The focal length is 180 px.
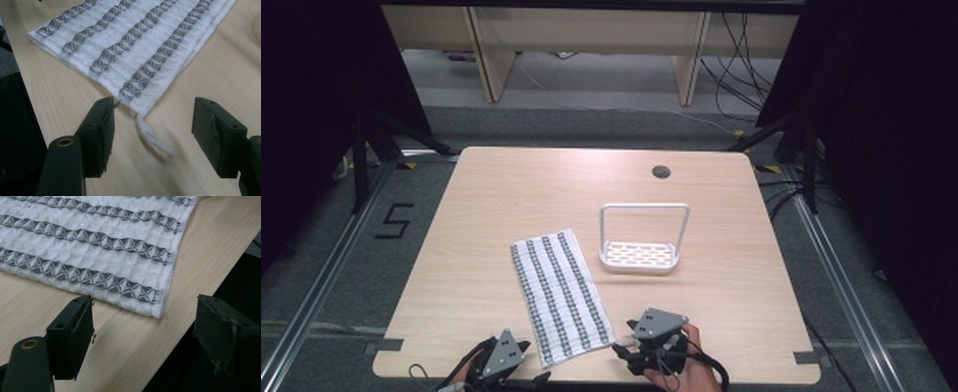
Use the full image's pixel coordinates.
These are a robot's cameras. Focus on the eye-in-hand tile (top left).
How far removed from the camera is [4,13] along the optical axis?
195 mm

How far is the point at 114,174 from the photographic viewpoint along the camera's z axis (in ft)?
0.374

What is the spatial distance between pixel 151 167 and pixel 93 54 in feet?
0.358

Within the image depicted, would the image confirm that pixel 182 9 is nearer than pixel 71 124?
No

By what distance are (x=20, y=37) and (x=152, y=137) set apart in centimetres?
16.1

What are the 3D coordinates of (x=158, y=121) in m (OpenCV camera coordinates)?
(0.021, 0.018, 0.131)

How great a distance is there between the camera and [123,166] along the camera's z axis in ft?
0.381

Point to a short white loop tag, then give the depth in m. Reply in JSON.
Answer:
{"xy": [153, 139], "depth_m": 0.125}

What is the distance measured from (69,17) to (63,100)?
98 millimetres

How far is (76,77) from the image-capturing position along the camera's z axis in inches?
6.07

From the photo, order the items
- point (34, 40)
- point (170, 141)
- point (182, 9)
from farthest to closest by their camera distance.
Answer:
point (182, 9), point (34, 40), point (170, 141)

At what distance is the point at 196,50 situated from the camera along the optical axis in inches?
6.53

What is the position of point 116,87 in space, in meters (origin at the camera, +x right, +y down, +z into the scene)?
(-0.011, -0.008, 0.145)

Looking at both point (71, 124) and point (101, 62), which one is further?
point (101, 62)

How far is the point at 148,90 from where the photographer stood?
14.4 centimetres

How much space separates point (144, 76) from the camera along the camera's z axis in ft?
0.495

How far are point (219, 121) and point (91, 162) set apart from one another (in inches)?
2.15

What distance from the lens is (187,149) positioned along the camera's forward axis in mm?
121
